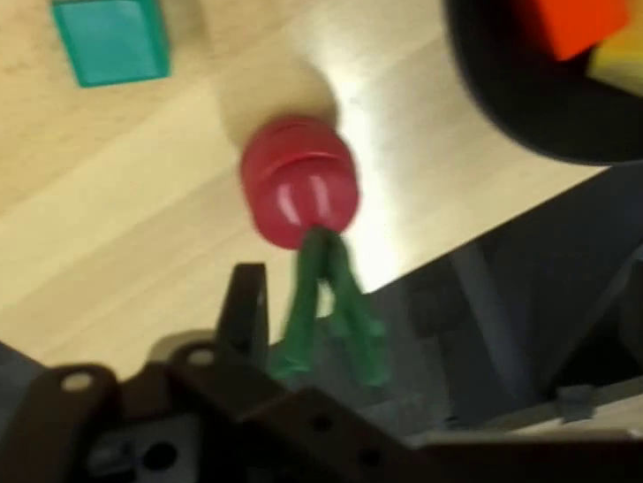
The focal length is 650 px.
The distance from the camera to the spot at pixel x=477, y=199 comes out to 344 mm.
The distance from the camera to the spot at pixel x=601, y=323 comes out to 1162 mm.
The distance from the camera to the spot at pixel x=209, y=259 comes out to 347 mm.
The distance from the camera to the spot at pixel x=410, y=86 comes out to 290 mm.
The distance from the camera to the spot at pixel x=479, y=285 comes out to 1283 mm.
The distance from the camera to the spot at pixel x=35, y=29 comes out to 252 mm.
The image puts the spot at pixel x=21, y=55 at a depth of 258 mm.
